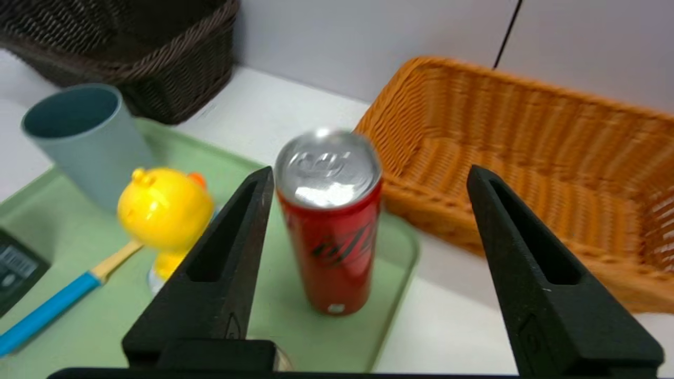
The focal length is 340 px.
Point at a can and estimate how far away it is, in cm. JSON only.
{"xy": [328, 226], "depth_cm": 16.8}
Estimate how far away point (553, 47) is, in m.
0.308
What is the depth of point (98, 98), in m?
0.294
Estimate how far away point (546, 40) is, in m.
0.307
